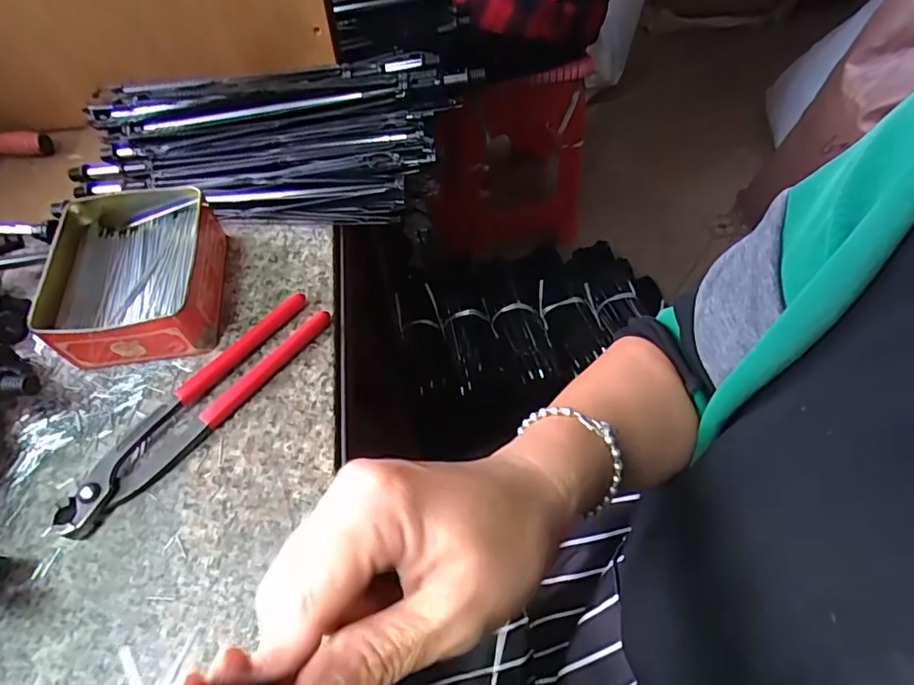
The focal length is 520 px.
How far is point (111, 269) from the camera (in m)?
0.342
